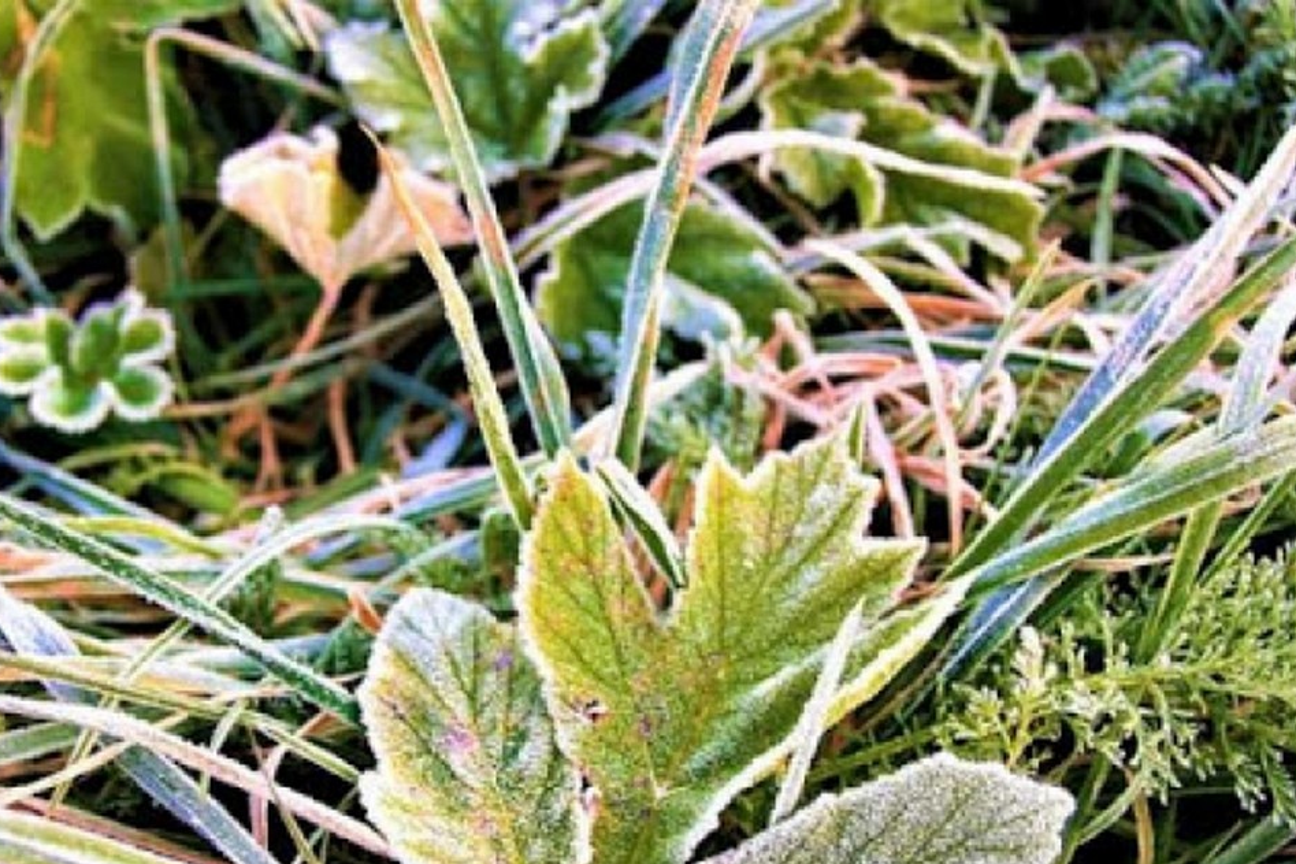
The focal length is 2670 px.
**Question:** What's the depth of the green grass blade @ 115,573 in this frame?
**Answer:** ~355 mm

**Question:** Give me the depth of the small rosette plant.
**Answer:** ~448 mm

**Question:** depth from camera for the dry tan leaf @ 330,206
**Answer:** ~446 mm

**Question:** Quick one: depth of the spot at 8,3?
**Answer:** ~454 mm

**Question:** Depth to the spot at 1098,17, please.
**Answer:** ~501 mm

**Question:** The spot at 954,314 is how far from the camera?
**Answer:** ~446 mm

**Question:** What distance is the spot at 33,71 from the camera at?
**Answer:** ~459 mm

